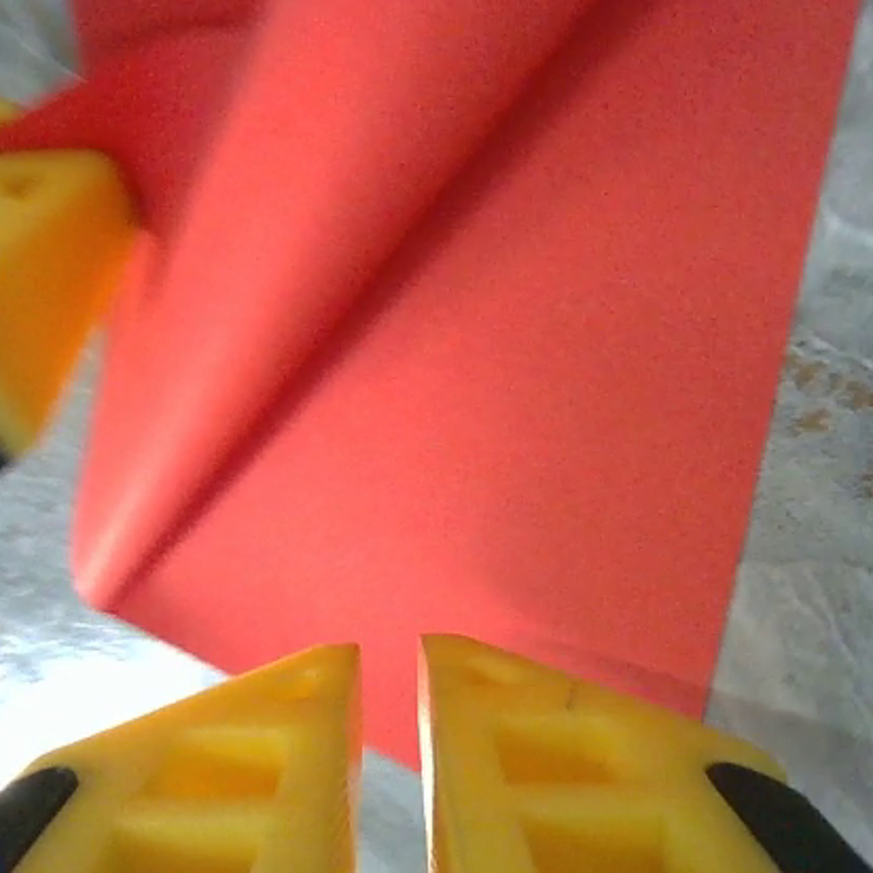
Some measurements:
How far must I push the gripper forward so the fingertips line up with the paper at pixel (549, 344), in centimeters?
1.3 cm in the pointing direction.
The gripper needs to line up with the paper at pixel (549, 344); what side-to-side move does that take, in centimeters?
My estimate is 1.7 cm right.
